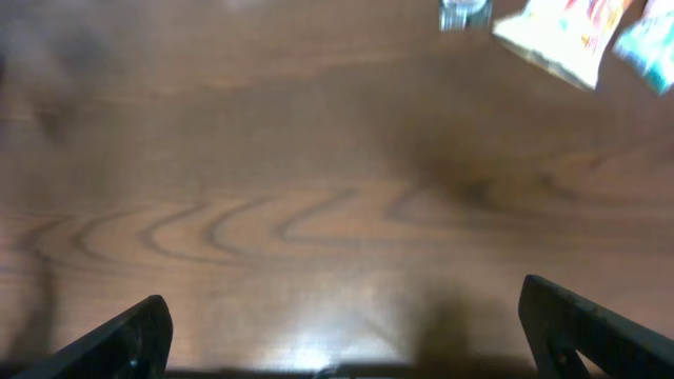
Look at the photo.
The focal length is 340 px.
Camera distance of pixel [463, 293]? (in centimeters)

approx. 36.2cm

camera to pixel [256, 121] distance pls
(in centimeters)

approx. 47.9cm

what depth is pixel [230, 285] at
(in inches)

approx. 16.4in

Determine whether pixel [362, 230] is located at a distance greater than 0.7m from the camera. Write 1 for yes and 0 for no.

0

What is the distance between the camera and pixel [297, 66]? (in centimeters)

approx. 49.2cm

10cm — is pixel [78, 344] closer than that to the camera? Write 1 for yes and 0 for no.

1

